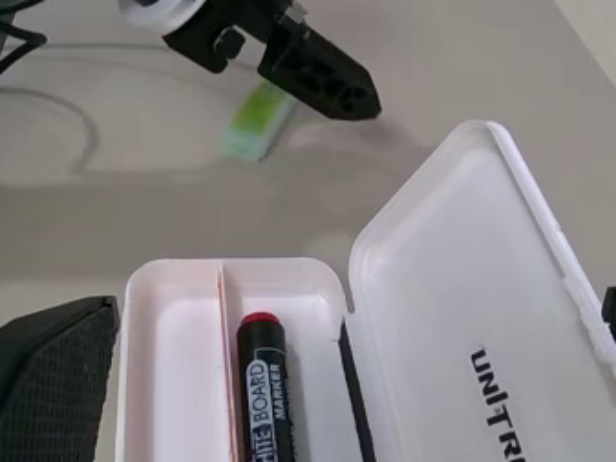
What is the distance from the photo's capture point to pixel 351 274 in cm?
29.5

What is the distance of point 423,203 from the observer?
0.895 feet

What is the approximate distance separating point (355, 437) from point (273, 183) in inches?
5.68

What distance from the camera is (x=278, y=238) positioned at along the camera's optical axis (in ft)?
1.110

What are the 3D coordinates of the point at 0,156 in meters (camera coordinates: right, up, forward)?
(-0.152, 0.037, 0.357)

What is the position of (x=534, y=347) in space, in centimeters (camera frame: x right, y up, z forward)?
(6.5, -3.4, 20.5)

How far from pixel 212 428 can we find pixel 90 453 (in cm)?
18.5

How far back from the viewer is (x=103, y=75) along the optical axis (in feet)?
1.355

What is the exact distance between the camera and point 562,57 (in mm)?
489

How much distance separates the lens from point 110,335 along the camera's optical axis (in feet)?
0.326

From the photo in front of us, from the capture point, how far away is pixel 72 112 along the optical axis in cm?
38.8

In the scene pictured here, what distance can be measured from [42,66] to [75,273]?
0.161 metres

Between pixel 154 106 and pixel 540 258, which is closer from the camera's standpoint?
pixel 540 258

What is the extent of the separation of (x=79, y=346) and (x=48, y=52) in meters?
0.377

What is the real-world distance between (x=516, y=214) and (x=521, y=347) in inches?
1.68

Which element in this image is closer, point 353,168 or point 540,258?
point 540,258

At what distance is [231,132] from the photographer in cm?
38.2

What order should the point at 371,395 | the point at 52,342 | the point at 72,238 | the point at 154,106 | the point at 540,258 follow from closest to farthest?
the point at 52,342 < the point at 540,258 < the point at 371,395 < the point at 72,238 < the point at 154,106

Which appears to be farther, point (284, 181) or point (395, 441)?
point (284, 181)

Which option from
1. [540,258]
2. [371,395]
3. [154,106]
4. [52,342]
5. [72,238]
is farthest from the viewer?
[154,106]

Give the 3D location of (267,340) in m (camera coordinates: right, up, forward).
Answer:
(-0.015, -0.041, 0.266)

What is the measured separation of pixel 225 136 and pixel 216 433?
0.560 feet

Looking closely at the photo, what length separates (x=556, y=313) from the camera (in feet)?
0.658
